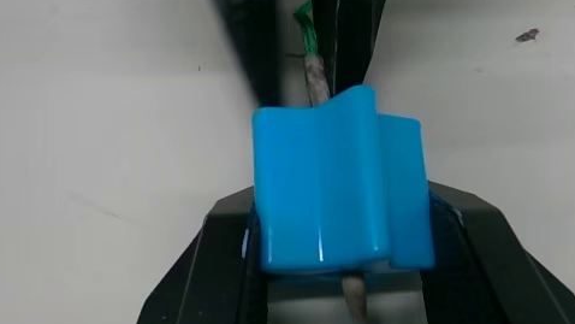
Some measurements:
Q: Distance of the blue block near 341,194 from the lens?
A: around 7.6 centimeters
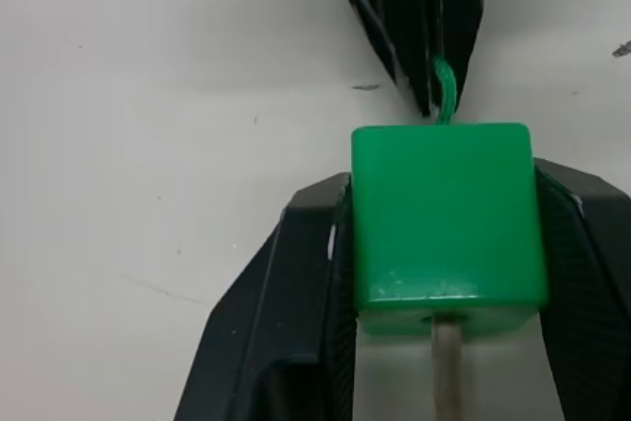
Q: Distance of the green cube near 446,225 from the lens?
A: around 8.3 centimeters
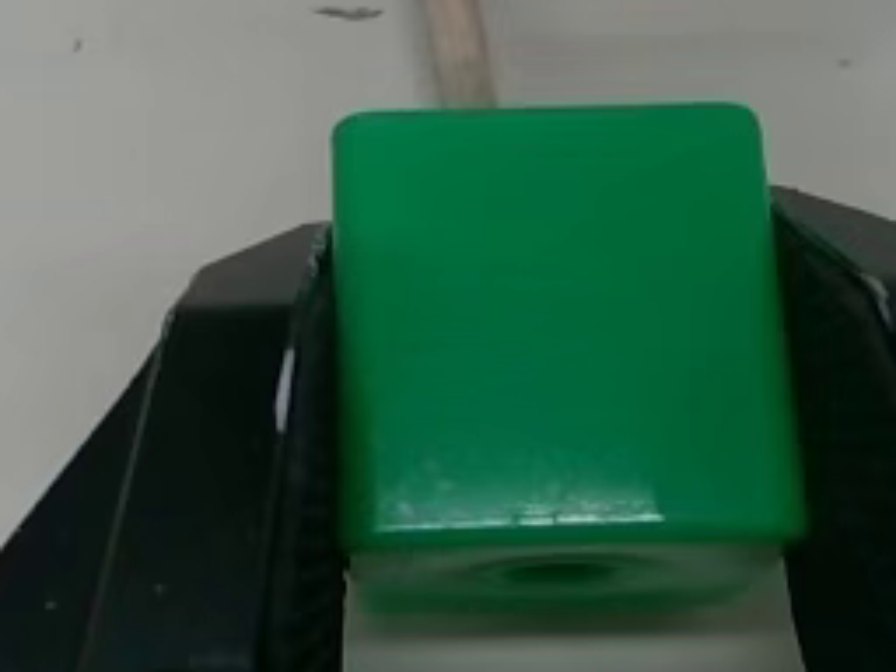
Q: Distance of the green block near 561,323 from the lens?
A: around 8.2 centimeters
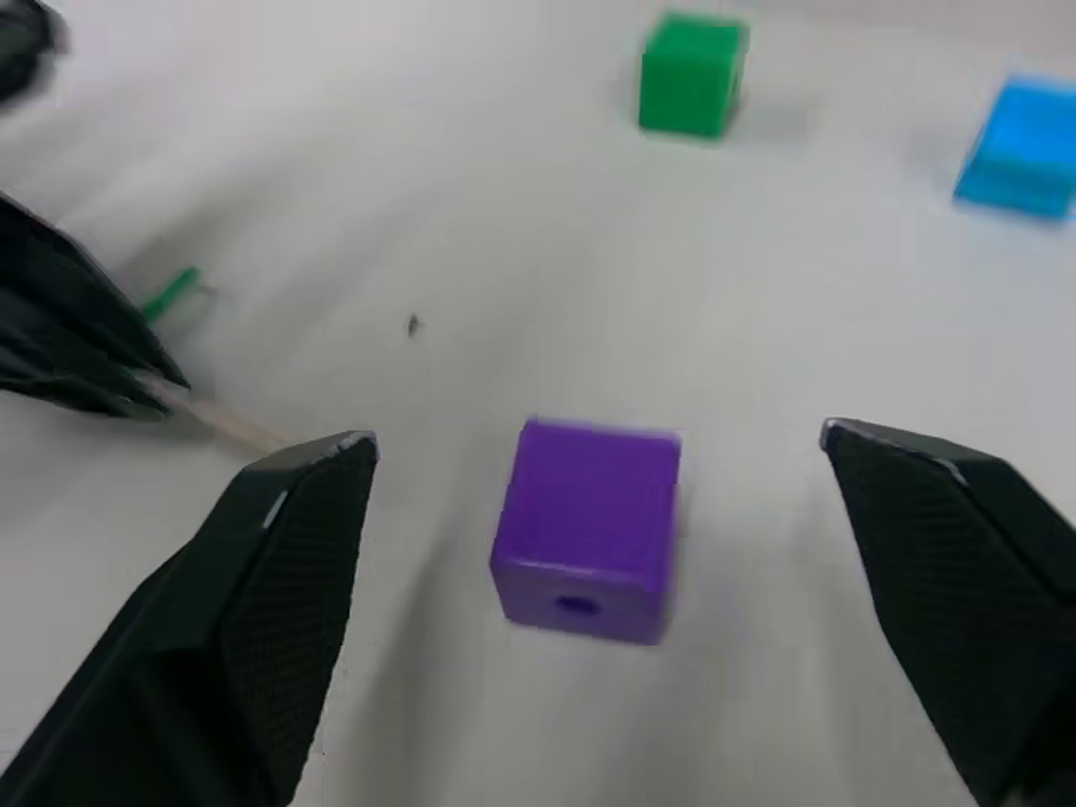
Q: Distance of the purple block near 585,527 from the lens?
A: around 10.4 centimeters
